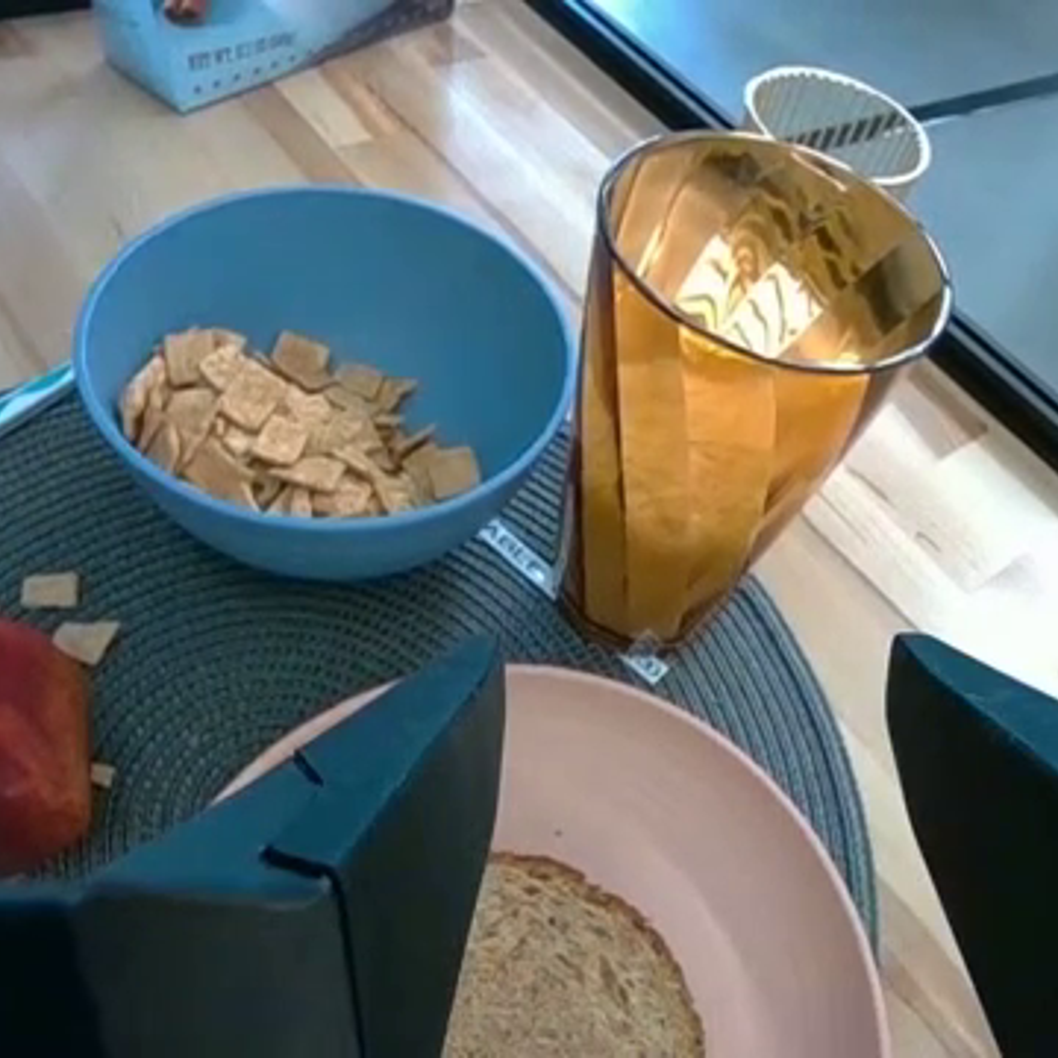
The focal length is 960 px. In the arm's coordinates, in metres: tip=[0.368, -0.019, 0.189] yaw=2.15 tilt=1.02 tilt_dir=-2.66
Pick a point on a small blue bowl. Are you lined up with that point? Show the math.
Small blue bowl: pixel (330, 371)
Going straight down, the gripper lands at: (557, 1015)
Error right in the image ≈ -0.099 m
Error up in the image ≈ 0.219 m
Image right, in the arm's axes = (cos(yaw), sin(yaw)) = (cos(2.15), sin(2.15)) = (-0.547, 0.837)
Image up, in the arm's axes = (-sin(yaw), cos(yaw)) = (-0.837, -0.547)
Move = error right × image right + error up × image up = -0.099 × (-0.547, 0.837) + 0.219 × (-0.837, -0.547) = (-0.129, -0.203) m
Target = tip + move = (0.368, -0.019) + (-0.129, -0.203) = (0.239, -0.222) m
Distance to move = √((-0.129)² + (-0.203)²) = 0.241 m
Lined up (within 0.02 m)? 0.241 ≥ 0.02, so no
